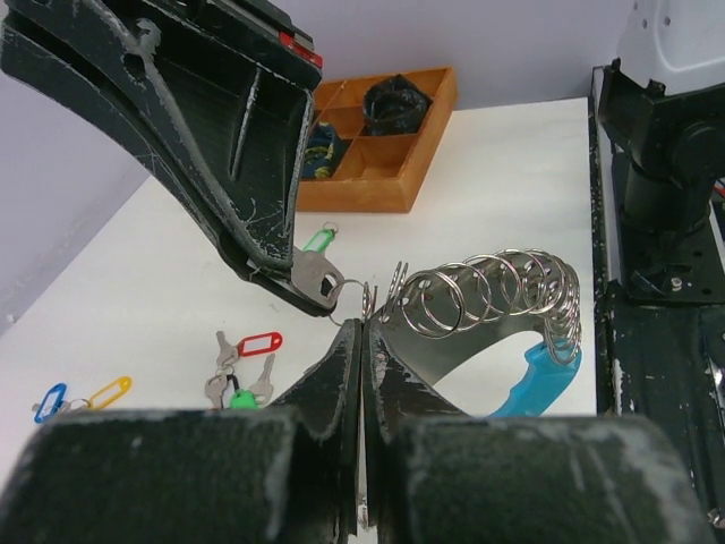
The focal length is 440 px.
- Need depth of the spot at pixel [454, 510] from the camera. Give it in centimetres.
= 3.0
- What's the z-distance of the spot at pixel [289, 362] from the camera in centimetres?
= 41.9
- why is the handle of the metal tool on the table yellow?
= it isn't yellow, the handle is light blue.
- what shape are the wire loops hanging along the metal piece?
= they're round, like thin open circles.
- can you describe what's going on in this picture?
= a black gripper is reaching over a white table, with a second robot arm coming in from the upper left that seems to be holding a key on a ring. there are more keys with colorful tags on the table, plus a metal tool with a blue handle and a row of wire rings along it. a wooden tray with compartments sits at the back near a pale wall, and there's more black robot hardware on the right.
